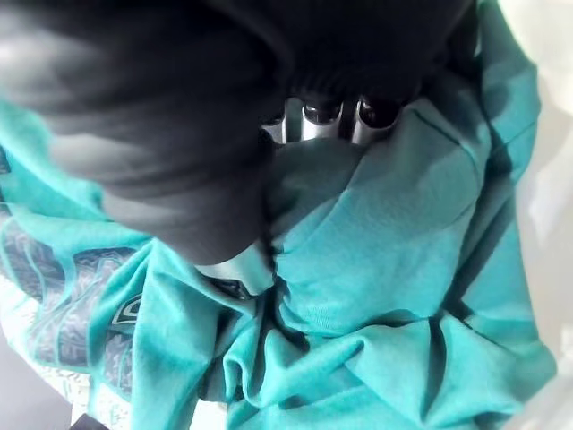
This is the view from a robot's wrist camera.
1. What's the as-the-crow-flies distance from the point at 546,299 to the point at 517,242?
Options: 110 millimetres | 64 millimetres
64 millimetres
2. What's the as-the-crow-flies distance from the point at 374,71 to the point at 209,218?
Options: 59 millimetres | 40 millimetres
59 millimetres
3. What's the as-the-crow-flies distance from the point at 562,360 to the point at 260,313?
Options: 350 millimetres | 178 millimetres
178 millimetres
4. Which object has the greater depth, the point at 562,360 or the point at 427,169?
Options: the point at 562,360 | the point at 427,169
the point at 562,360
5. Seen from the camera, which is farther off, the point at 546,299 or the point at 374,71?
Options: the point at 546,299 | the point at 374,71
the point at 546,299
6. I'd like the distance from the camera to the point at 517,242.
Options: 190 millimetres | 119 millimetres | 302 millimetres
119 millimetres
